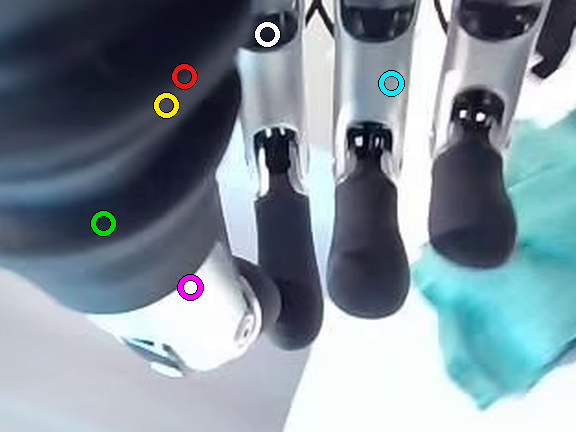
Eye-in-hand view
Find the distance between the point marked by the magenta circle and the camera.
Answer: 4.7 in
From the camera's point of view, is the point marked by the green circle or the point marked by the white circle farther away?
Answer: the point marked by the white circle
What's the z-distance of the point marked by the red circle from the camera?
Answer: 3.1 in
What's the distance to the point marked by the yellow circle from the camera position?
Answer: 3.3 in
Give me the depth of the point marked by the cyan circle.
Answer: 6.2 in
